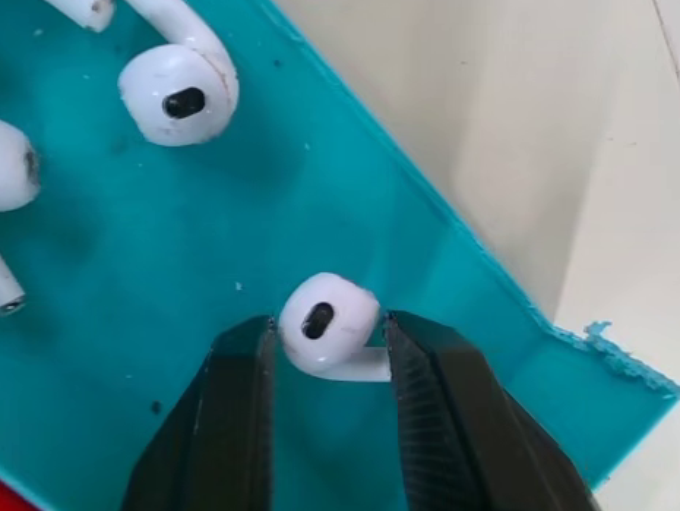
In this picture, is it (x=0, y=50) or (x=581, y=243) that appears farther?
(x=581, y=243)

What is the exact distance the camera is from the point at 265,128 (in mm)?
108

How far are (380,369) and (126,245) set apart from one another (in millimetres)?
53

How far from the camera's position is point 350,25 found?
4.46 inches

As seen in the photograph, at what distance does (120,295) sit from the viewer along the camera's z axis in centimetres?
10.2

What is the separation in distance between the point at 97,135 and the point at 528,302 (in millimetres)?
95

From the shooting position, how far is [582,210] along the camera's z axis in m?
0.134

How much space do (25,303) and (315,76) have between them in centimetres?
6.7

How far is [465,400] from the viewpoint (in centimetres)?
6.9

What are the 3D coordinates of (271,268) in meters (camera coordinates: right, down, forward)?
(-0.013, 0.003, 0.110)

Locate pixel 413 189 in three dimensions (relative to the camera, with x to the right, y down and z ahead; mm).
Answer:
(15, -13, 119)

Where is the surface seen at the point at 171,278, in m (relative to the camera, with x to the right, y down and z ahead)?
(-0.031, 0.004, 0.105)

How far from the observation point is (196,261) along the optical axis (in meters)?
0.106

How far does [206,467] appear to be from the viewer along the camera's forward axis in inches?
2.33

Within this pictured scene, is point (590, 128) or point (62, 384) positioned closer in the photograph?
point (62, 384)

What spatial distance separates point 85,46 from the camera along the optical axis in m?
0.097

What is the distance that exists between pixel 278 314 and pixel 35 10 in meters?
0.067

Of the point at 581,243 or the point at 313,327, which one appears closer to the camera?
the point at 313,327

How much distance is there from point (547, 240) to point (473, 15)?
0.166ft

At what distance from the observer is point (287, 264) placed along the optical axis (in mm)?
111
